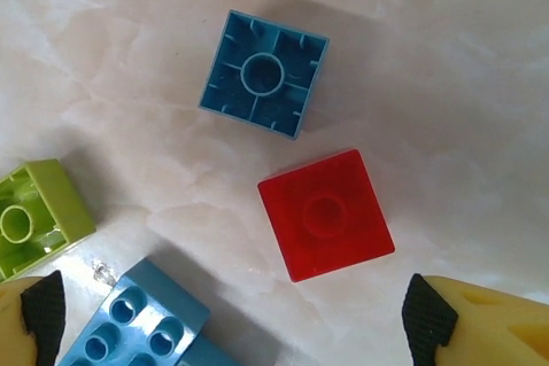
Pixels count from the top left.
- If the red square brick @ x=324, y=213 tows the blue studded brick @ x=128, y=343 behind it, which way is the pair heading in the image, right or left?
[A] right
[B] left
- [A]
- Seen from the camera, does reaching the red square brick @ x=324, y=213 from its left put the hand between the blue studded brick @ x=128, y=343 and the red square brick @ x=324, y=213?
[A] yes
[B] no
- [A]
